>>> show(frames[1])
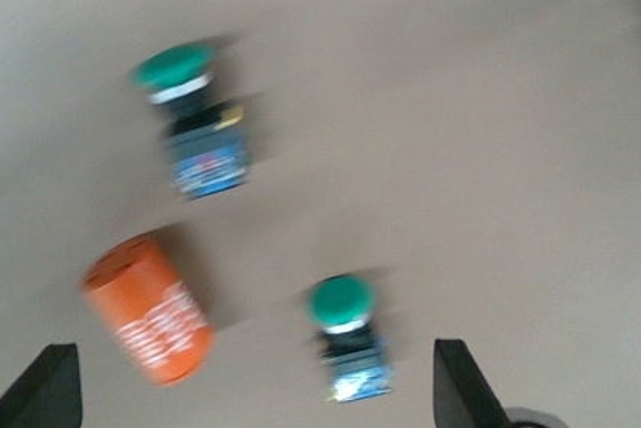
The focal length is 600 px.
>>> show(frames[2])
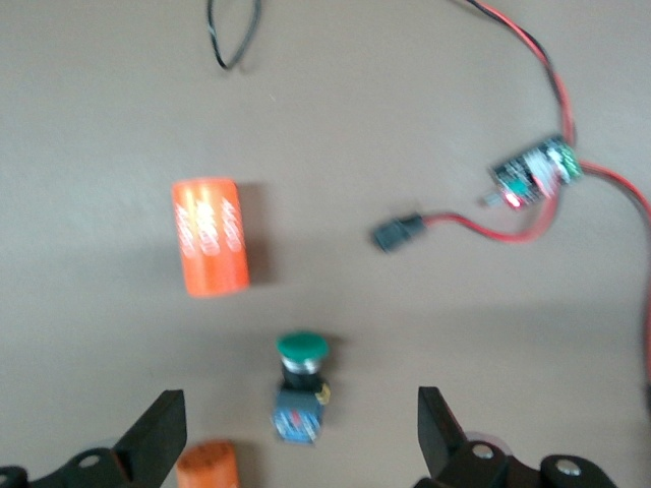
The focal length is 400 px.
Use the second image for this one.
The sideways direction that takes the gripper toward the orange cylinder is left.
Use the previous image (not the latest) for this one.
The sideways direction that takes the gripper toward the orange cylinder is left.
